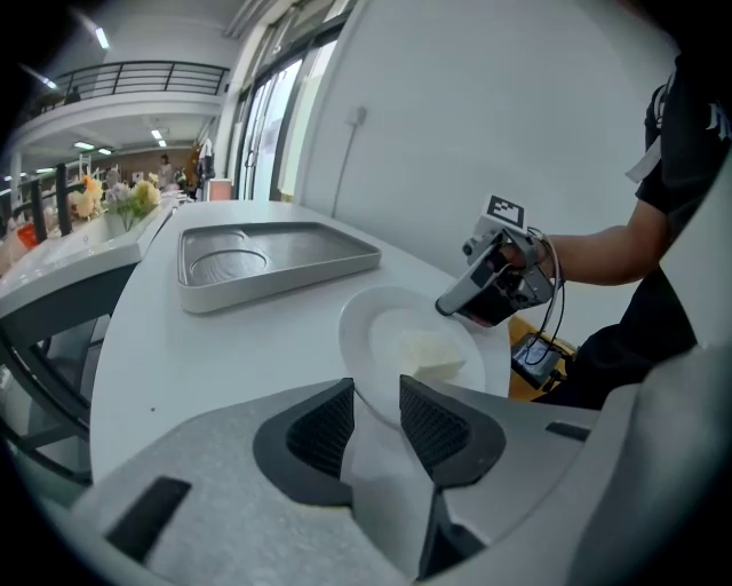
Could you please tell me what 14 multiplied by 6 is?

It is 84.

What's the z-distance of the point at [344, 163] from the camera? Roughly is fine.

Around 72 cm.

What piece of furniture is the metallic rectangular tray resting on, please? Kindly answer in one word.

Table

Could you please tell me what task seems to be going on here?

Someone seems to be using hand-held grippers to handle a plate on a table.

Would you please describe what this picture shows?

A wide-angle view past a gripper's jaws shows a white surface with a tray and a round dish holding a pale block, while a person in dark clothing holds another gripper device nearby.

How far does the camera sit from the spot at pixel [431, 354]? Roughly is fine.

That's 14 cm.

